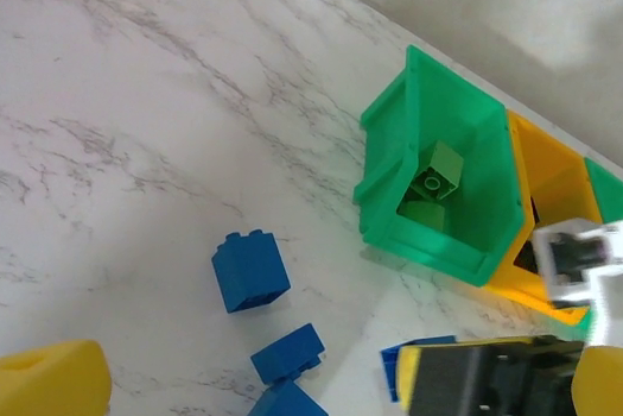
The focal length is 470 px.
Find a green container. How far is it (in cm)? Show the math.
Location: (428, 106)
Opposite edges: (363, 127), (520, 227)
Span in pixels = sqrt((520 - 363)^2 + (227 - 127)^2) = 186 px
True span ≈ 17.1 cm
Distance from the camera = focal length * true span / span in pixels = 470 * 17.1 / 186 = 43.2 cm
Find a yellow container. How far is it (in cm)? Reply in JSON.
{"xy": [555, 186], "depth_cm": 50.8}
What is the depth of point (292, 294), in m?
0.323
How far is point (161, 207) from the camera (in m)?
0.301
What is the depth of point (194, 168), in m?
0.327
